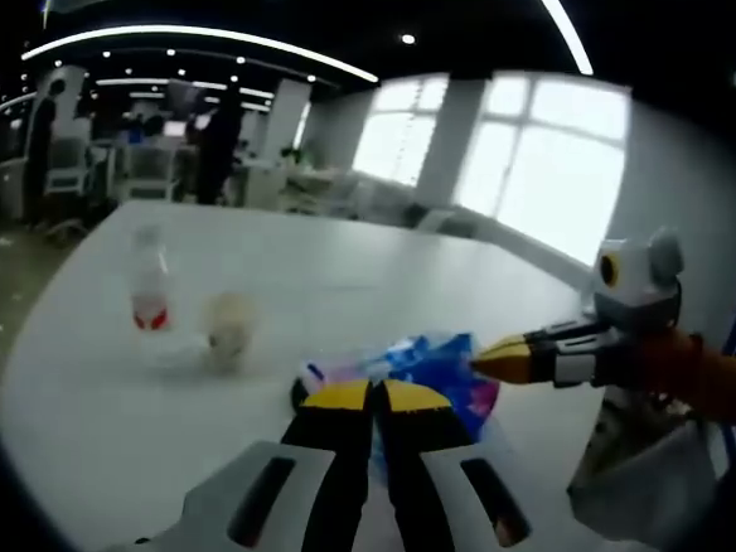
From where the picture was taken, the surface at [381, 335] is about 0.46 m away.
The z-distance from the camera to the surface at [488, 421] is 0.30 m.
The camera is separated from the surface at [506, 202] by 2.35 m.
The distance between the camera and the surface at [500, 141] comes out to 2.32 m.
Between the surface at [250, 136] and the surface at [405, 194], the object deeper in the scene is the surface at [250, 136].
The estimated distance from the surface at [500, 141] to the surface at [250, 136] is 4.68 m.
